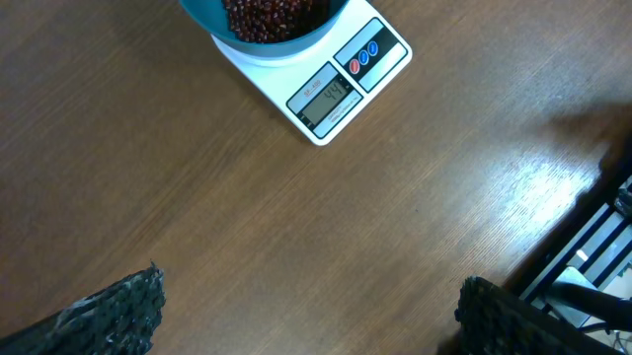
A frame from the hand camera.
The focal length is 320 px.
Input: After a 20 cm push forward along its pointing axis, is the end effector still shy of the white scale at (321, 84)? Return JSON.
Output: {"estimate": true}
